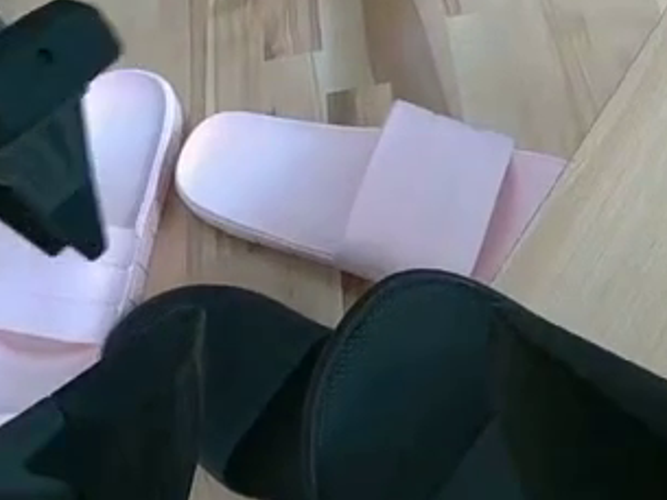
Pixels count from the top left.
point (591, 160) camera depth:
26.7 centimetres.
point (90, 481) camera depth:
6.0 centimetres.
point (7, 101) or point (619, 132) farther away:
Point (619, 132).
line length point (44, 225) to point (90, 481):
23.1 centimetres.
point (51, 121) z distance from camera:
24.3 centimetres.
